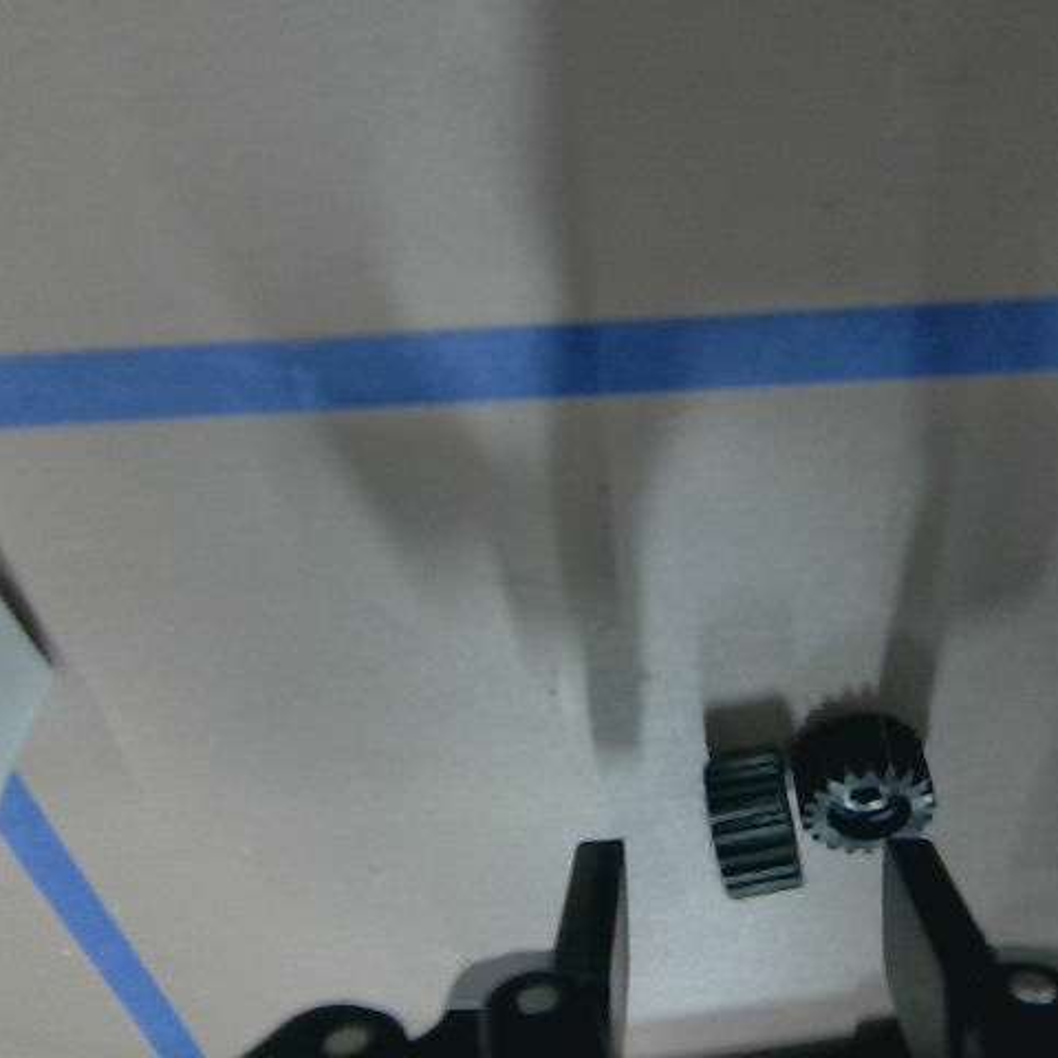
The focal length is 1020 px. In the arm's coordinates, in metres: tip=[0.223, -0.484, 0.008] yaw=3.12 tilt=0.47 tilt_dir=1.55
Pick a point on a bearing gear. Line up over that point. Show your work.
Bearing gear: at (827, 801)
Spot straight below the gripper: (750, 868)
Error right in the image ≈ 0.012 m
Error up in the image ≈ 0.013 m
Image right, in the arm's axes = (cos(yaw), sin(yaw)) = (cos(3.12), sin(3.12)) = (-1.000, 0.022)
Image up, in the arm's axes = (-sin(yaw), cos(yaw)) = (-0.022, -1.000)
Move = error right * image right + error up * image up = 0.012 * (-1.000, 0.022) + 0.013 * (-0.022, -1.000) = (-0.012, -0.013) m
New position = tip + move = (0.223, -0.484) + (-0.012, -0.013) = (0.211, -0.497) m
Length of the move = sqrt((-0.012)^2 + (-0.013)^2) = 0.018 m
Lined up before the move (within 0.02 m)? 0.018 < 0.02, so yes
